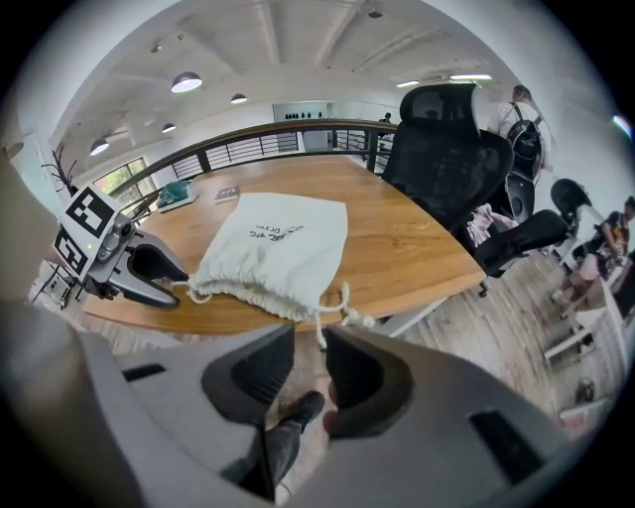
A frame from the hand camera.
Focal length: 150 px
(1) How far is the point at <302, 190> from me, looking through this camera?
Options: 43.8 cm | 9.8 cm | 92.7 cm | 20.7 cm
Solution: 43.8 cm
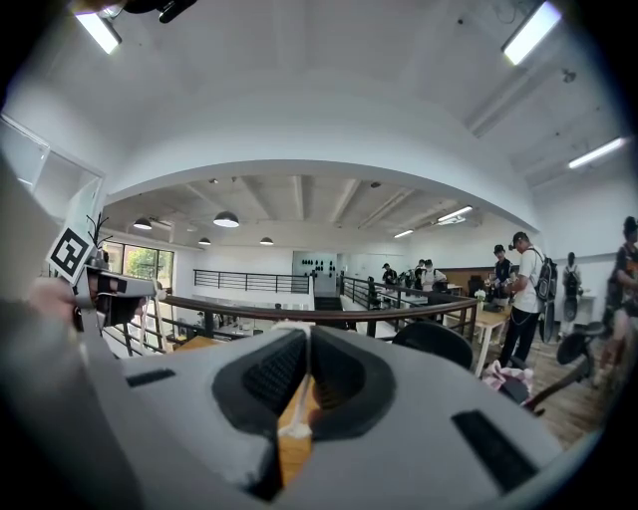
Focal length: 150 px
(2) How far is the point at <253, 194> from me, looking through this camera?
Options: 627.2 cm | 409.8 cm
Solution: 409.8 cm
